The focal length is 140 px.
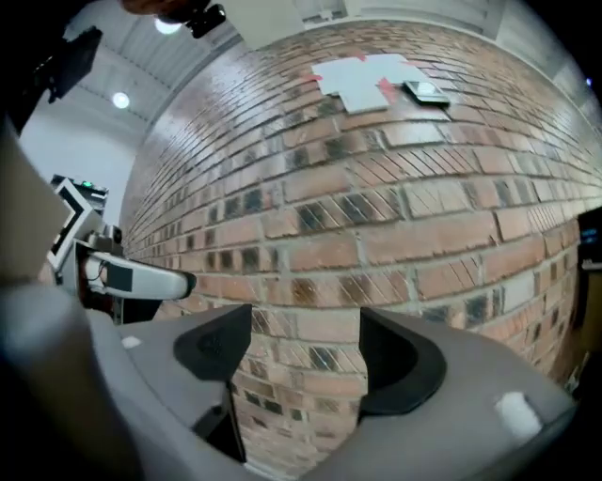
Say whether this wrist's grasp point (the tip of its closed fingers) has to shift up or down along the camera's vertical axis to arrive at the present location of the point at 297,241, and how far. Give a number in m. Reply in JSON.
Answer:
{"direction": "up", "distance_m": 0.048}

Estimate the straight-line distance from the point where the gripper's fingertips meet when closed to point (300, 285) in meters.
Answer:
0.12

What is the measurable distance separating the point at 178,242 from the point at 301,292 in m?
0.45

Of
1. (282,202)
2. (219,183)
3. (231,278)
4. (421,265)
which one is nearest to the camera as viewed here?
(421,265)

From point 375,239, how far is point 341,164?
0.441 feet

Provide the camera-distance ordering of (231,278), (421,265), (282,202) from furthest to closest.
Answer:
1. (231,278)
2. (282,202)
3. (421,265)

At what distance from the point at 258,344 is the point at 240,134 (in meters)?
0.52

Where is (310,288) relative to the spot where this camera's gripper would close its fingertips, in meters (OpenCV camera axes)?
(0.020, 0.026, 0.111)

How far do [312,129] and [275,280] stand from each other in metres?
0.31

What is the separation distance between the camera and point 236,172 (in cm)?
30.9

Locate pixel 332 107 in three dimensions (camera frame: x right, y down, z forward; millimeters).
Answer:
(64, -283, 238)

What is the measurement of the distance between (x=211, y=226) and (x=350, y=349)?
390 millimetres

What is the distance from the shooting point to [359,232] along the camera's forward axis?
0.20 metres

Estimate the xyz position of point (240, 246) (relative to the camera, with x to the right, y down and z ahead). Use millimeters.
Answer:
(-128, 16, 277)

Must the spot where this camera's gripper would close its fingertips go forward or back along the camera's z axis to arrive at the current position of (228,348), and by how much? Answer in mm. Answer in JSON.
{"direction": "back", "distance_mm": 49}

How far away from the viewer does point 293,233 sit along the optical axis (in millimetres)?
237

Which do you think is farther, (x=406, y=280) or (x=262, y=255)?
(x=262, y=255)

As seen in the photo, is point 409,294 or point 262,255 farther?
point 262,255

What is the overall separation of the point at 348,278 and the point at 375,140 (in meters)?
0.24

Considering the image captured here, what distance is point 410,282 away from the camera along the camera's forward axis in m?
0.17

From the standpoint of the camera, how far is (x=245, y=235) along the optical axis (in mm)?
275

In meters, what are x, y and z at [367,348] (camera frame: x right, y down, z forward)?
(0.040, 0.068, 0.071)

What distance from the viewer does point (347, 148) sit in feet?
0.72

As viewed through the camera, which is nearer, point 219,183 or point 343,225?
point 343,225

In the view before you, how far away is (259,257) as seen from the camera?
10.14 inches

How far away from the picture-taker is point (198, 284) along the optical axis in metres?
0.32

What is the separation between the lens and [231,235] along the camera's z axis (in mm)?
289
